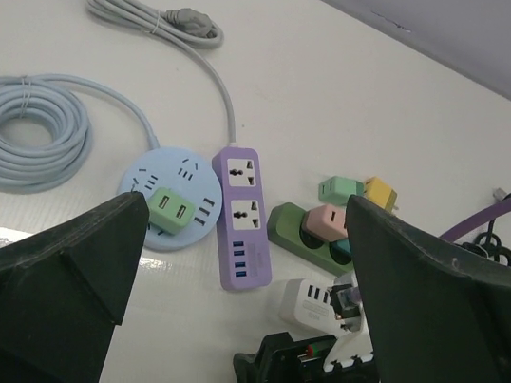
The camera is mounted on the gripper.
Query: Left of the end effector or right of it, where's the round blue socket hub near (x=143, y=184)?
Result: The round blue socket hub near (x=143, y=184) is positioned to the gripper's left.
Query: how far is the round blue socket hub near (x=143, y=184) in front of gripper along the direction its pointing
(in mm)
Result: The forward offset of the round blue socket hub near (x=143, y=184) from the gripper's fingertips along the gripper's axis is 135 mm.
